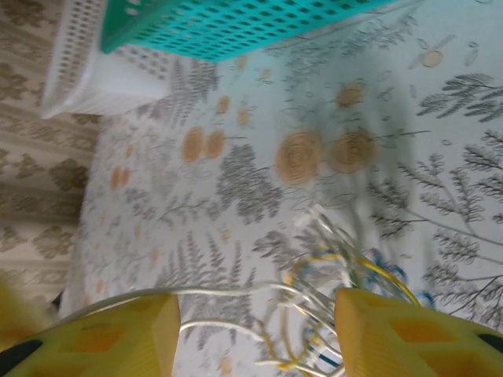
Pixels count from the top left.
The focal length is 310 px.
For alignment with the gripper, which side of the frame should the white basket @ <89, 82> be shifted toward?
right
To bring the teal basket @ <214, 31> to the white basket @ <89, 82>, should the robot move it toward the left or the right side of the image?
left
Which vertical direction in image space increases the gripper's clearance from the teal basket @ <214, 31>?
down
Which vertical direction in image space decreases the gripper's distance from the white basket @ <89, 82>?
up
